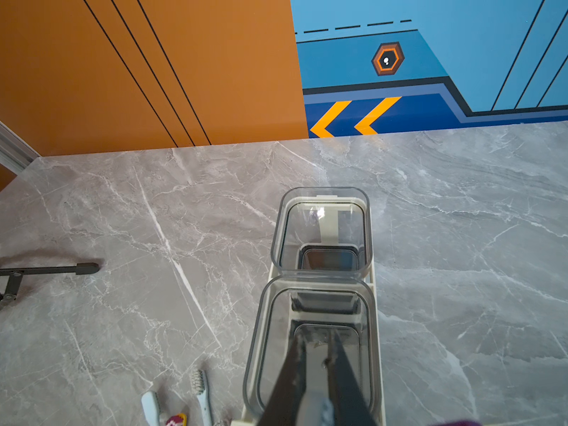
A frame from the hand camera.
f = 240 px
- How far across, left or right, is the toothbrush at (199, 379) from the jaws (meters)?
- Should be 0.112 m to the left.
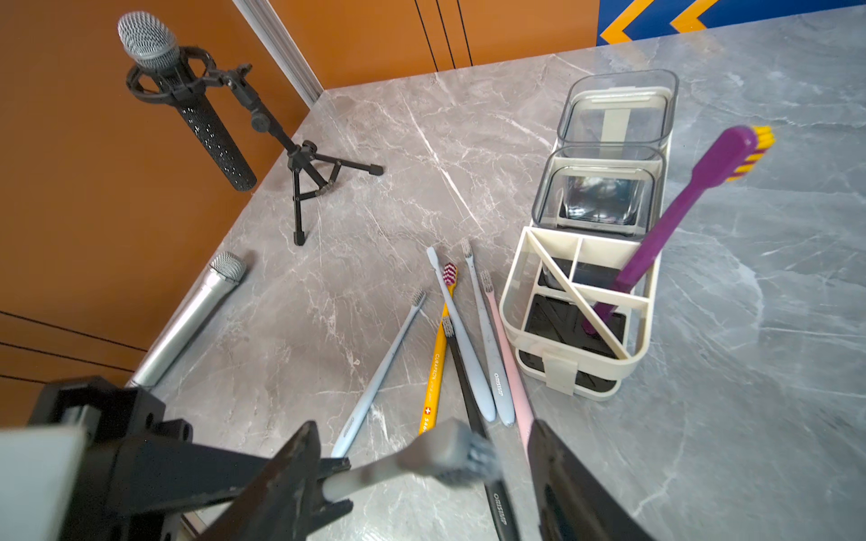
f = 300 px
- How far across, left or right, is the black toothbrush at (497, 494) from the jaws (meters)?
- Should be 0.057 m to the right.
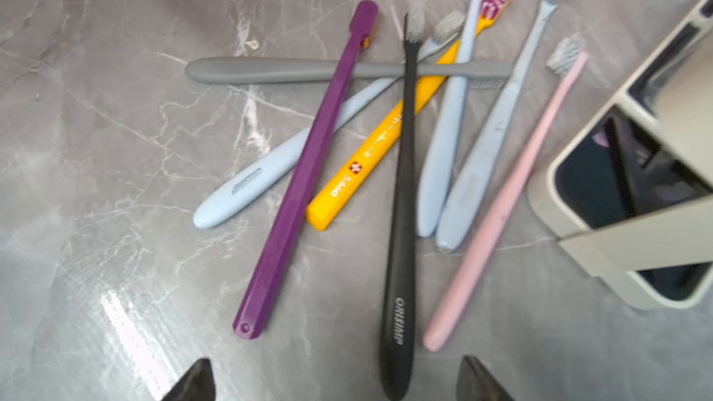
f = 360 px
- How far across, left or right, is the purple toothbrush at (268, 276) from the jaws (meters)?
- Should be 0.033 m to the left.
